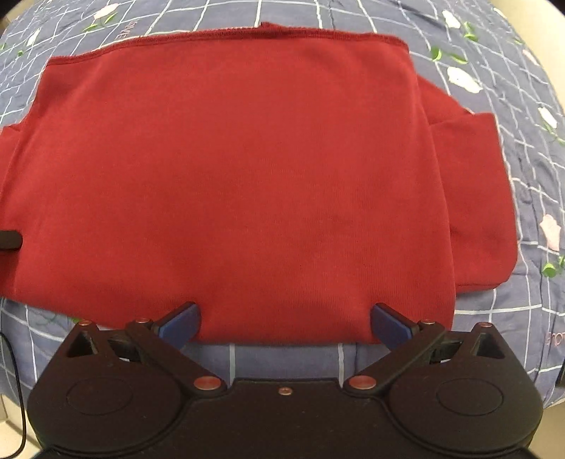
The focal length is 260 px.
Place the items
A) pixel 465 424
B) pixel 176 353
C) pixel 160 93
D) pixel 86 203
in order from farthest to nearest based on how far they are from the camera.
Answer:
pixel 160 93
pixel 86 203
pixel 176 353
pixel 465 424

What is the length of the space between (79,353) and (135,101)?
202mm

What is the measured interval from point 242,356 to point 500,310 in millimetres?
215

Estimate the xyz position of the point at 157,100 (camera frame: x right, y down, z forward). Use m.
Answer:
(-0.106, -0.119, 0.177)

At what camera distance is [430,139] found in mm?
168

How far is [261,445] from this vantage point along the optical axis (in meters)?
0.038

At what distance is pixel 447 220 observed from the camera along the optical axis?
15.5 centimetres

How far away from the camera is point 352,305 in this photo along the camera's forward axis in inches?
6.15

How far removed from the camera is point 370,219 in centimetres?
16.7

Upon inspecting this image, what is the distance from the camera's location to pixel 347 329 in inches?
6.05

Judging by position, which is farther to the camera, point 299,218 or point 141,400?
point 299,218

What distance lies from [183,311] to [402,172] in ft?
0.534

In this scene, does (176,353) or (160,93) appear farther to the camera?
(160,93)

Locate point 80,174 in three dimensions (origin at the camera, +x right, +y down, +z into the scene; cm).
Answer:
(-15.7, -5.3, 15.1)

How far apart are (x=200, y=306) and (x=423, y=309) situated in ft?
0.457

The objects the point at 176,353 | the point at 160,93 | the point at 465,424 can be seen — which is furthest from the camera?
the point at 160,93

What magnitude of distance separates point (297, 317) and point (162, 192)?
0.390ft

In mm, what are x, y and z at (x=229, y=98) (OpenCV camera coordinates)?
(-44, -113, 180)

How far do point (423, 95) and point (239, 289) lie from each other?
22.5 cm

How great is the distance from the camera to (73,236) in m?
0.147

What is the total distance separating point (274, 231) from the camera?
0.163 meters

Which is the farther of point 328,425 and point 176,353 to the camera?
point 176,353

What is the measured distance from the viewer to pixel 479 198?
0.520ft
